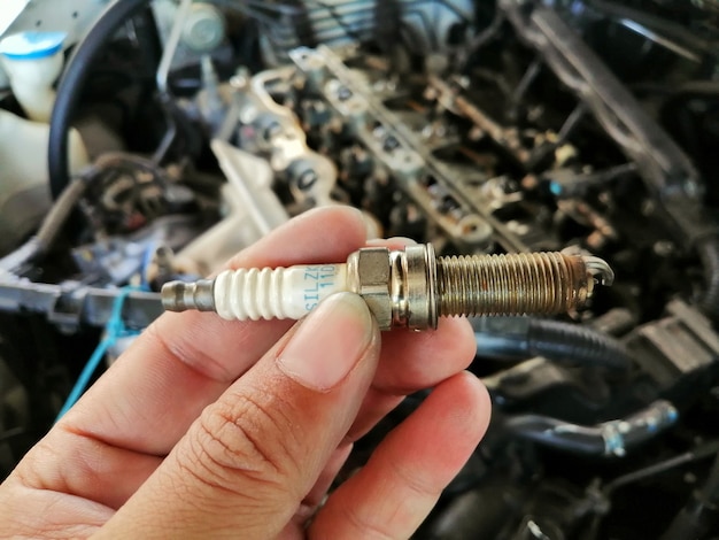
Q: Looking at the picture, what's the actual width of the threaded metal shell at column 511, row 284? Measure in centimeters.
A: Roughly 1.0 centimeters.
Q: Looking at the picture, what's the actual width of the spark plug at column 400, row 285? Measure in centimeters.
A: Roughly 1.3 centimeters.
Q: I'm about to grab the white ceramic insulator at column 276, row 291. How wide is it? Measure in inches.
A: Roughly 0.3 inches.
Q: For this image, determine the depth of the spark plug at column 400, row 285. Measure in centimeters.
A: Roughly 17.2 centimeters.
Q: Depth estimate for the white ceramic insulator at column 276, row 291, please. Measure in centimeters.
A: Roughly 17.5 centimeters.
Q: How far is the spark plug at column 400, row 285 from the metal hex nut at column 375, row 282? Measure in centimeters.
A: Roughly 0.5 centimeters.
